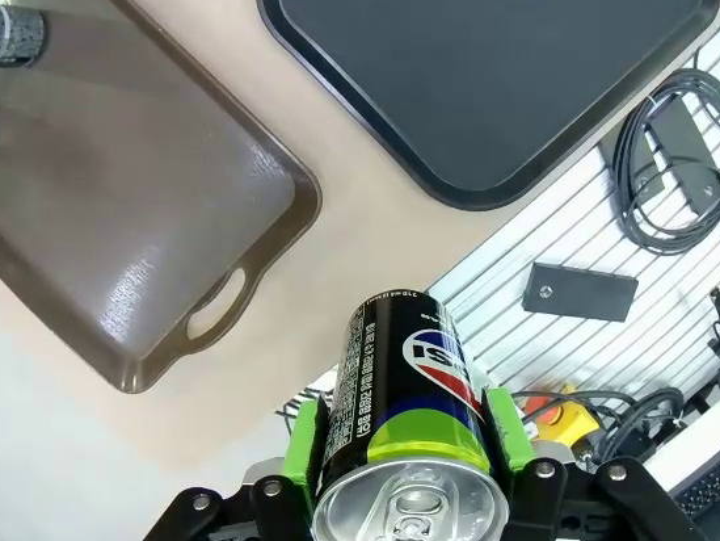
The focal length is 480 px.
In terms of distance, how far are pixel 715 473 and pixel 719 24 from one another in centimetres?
71.7

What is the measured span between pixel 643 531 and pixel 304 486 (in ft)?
0.257

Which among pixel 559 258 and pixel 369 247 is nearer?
pixel 369 247

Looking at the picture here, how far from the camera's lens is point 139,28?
0.308 metres

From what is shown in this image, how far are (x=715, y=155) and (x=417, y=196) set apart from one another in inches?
17.28

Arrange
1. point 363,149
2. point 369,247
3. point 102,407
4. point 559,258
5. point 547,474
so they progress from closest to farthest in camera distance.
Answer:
1. point 547,474
2. point 363,149
3. point 369,247
4. point 102,407
5. point 559,258

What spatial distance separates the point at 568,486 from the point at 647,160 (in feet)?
1.683

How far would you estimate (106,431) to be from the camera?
1.569 ft

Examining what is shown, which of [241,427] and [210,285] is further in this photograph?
[241,427]

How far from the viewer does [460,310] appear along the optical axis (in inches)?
22.37

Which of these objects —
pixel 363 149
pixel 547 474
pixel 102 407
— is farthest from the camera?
pixel 102 407

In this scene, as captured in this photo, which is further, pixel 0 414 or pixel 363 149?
pixel 0 414

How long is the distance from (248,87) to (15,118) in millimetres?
225

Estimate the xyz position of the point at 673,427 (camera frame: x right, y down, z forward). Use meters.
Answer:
(0.507, 0.253, 0.624)

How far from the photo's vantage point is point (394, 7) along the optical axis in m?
0.306

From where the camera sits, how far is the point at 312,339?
0.420m

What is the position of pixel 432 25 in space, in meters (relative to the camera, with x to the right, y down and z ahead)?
(0.051, -0.177, 0.310)

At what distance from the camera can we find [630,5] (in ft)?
0.960

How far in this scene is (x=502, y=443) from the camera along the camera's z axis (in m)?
0.112

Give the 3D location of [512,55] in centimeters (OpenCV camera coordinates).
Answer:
(11.2, -16.0, 31.7)

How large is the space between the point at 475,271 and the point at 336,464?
46.5cm

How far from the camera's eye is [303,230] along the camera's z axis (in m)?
0.354

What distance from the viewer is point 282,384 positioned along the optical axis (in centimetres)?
44.2
